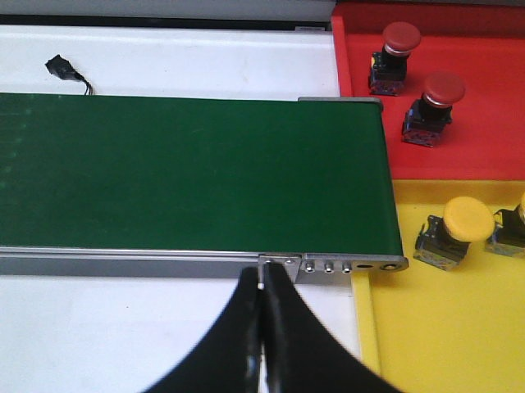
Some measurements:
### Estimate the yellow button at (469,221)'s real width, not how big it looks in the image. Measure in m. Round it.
0.04 m wide.

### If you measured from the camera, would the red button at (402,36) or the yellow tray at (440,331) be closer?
The yellow tray is the nearer one.

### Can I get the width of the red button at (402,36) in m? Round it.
Approximately 0.04 m.

